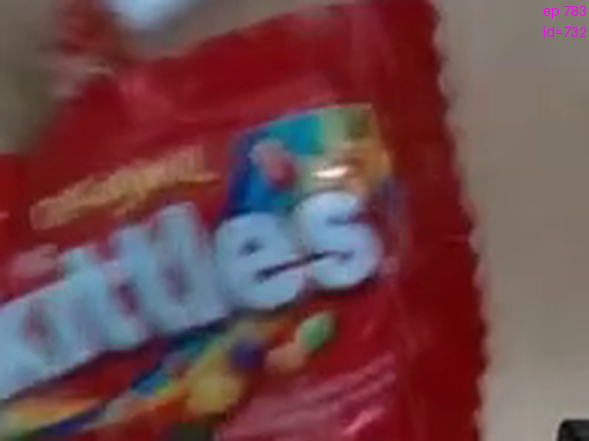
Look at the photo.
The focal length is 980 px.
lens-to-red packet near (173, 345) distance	11.4 cm.
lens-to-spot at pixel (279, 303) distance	11.1 cm.
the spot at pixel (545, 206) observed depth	11.8 cm.
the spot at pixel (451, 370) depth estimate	11.8 cm.
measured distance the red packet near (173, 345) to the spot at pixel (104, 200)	1.8 cm.
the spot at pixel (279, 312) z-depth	11.2 cm.
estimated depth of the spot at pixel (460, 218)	11.5 cm.
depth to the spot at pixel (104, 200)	11.2 cm.
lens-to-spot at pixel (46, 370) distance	11.7 cm.
